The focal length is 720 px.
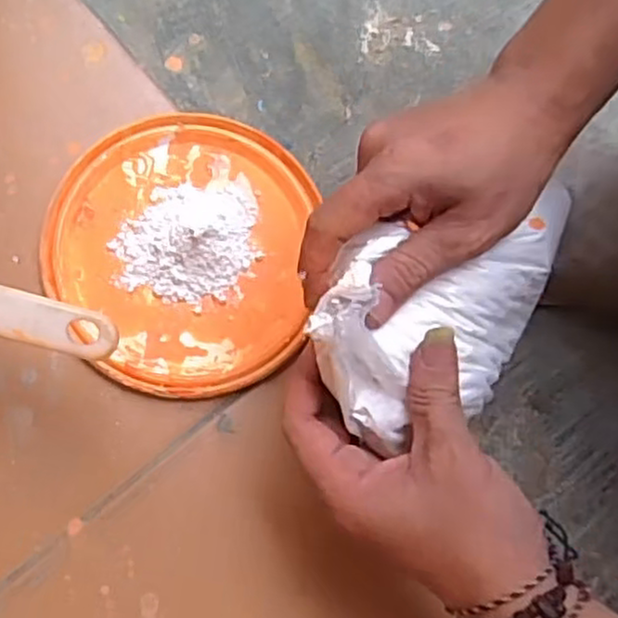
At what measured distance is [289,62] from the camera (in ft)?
1.666

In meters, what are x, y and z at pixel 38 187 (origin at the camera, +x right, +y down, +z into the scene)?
(-0.175, -0.078, 0.441)

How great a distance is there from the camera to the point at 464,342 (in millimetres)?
353

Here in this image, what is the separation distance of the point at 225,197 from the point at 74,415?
0.165 meters

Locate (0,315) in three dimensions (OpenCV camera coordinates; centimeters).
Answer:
(-14.6, 0.4, 32.4)

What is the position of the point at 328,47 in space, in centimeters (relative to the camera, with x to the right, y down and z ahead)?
(1.3, -19.1, 52.5)

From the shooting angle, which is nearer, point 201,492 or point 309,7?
point 201,492

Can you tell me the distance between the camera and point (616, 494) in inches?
18.55

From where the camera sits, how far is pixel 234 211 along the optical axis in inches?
17.86

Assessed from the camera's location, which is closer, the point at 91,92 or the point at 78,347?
the point at 78,347

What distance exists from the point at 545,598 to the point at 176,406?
21.6cm

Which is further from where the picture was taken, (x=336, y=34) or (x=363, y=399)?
(x=336, y=34)

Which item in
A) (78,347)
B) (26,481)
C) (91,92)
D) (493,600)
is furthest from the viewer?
(91,92)

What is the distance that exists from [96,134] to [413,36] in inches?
10.03

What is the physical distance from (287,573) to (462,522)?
0.153 m

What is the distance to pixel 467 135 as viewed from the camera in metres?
0.318

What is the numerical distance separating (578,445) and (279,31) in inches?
13.23

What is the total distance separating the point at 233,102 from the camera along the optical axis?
484 mm

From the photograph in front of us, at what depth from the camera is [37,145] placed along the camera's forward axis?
445 mm

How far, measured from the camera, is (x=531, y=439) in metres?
0.467

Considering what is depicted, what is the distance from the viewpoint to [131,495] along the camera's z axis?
16.41 inches

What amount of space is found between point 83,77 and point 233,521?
0.300m

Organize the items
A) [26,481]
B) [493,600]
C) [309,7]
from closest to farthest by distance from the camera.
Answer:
[493,600], [26,481], [309,7]
